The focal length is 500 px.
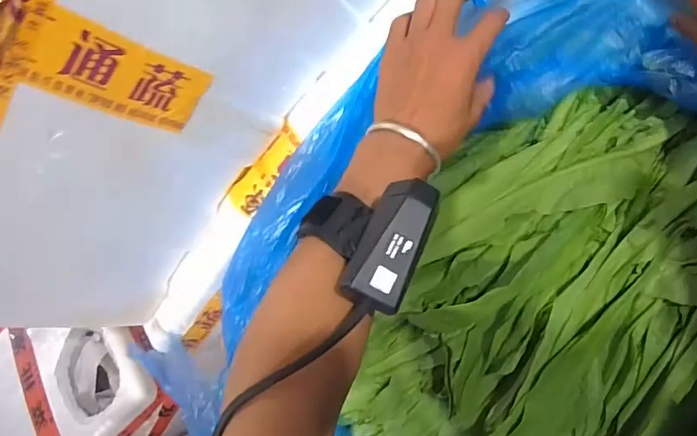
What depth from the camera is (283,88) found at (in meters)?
0.45

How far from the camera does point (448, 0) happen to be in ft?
1.10

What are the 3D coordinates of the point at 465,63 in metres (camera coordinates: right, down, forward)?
(0.078, -0.108, 0.330)

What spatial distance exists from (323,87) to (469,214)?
0.640ft

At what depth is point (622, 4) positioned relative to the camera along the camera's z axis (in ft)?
1.11

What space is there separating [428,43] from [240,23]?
14.4 centimetres

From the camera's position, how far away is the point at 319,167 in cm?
41.8

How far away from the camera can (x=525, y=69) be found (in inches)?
14.75

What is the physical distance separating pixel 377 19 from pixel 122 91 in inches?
9.70

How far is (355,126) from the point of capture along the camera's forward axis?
40.4 centimetres

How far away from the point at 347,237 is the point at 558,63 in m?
0.23

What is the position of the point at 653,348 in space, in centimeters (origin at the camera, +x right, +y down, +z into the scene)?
(22.7, 10.6, 32.3)

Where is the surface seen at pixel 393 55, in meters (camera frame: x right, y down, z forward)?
(0.030, -0.119, 0.355)

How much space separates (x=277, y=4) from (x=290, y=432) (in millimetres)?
293

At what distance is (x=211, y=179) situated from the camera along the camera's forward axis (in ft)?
1.61

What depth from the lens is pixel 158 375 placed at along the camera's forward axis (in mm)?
527

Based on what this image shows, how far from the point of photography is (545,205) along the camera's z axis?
37.2cm
